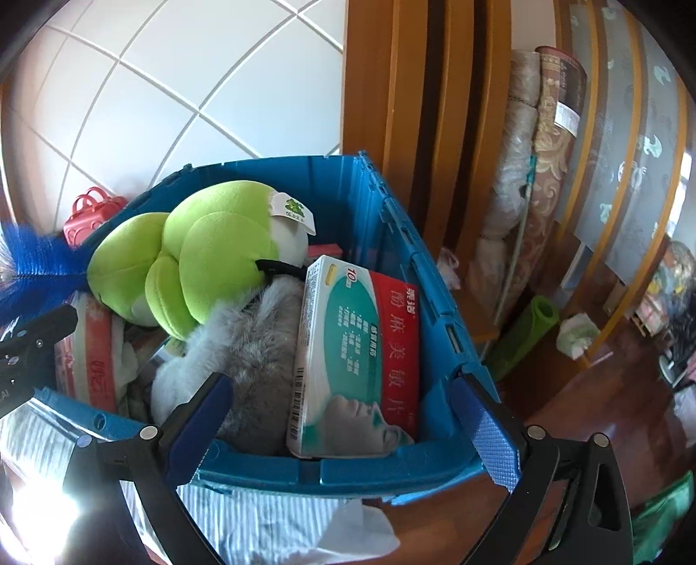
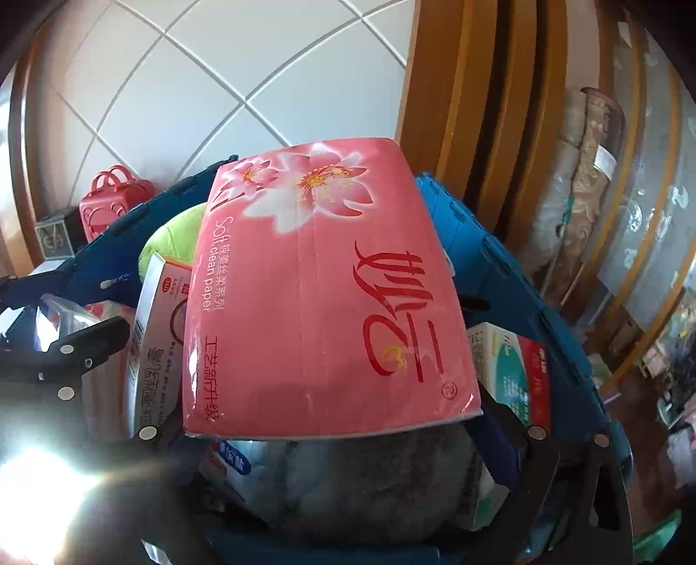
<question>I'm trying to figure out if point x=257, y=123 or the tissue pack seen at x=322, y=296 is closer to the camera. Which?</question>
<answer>tissue pack seen at x=322, y=296</answer>
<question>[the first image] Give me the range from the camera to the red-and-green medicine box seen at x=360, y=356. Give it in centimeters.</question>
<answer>13.6</answer>
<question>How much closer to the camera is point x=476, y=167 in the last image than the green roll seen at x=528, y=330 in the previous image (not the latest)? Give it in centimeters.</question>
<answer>27.7</answer>
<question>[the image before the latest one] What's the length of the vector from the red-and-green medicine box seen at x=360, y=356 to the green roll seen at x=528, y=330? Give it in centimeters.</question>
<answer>107.0</answer>
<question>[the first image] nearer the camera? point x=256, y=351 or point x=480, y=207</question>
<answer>point x=256, y=351</answer>
